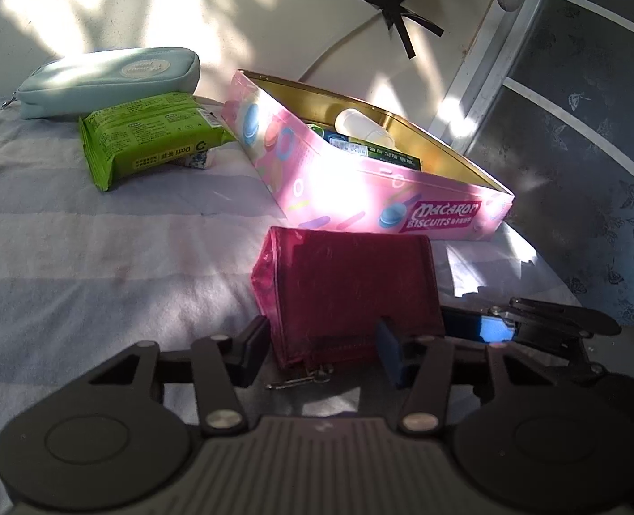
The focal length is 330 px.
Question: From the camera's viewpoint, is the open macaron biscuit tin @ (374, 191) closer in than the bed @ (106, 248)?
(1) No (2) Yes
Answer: (1)

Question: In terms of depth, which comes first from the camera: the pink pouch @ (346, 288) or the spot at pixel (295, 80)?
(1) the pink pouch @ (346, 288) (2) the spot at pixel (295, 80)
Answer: (1)

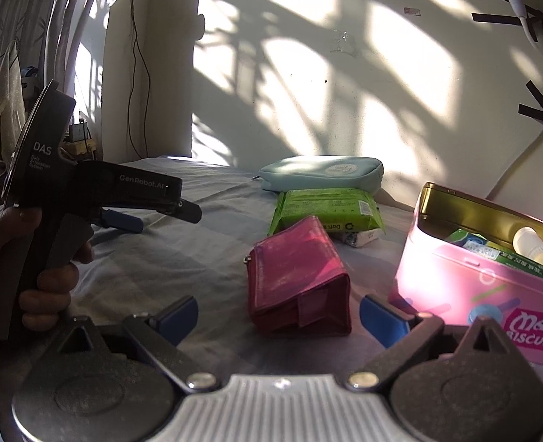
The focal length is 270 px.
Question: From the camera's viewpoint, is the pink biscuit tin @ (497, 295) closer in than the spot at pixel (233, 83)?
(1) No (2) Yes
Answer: (2)

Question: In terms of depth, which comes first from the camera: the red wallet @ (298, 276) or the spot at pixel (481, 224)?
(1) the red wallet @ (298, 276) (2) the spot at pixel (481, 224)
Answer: (1)

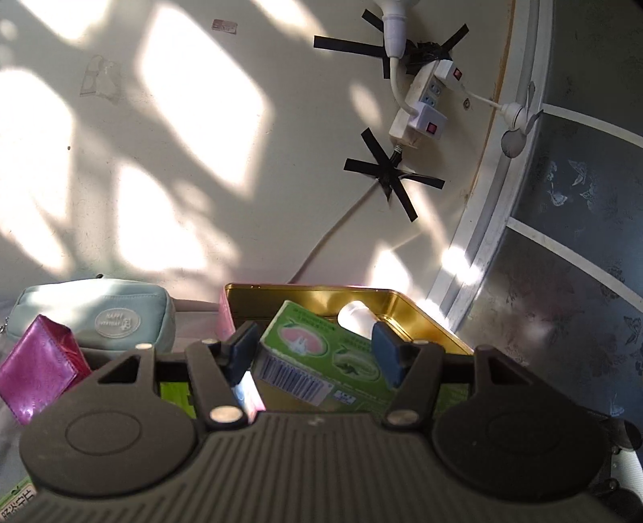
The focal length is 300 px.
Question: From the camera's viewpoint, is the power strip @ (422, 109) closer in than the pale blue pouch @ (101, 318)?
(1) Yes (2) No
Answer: (2)

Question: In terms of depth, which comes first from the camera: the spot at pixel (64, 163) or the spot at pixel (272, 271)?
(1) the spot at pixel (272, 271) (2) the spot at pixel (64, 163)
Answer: (2)

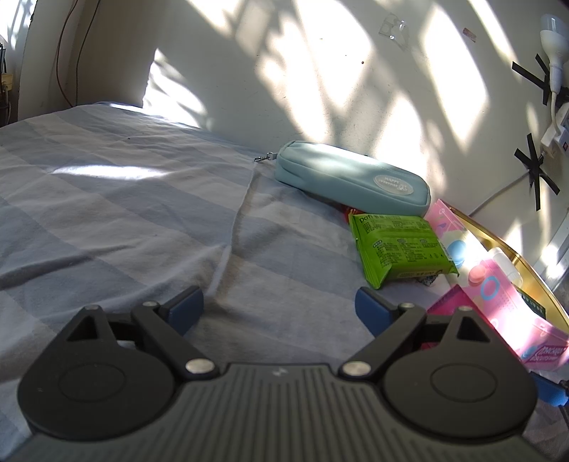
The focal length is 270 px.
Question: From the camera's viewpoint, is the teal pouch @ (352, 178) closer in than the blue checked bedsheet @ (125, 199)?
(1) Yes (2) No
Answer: (2)

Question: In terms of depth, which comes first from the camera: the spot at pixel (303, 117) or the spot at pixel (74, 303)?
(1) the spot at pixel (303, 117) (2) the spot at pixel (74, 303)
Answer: (2)

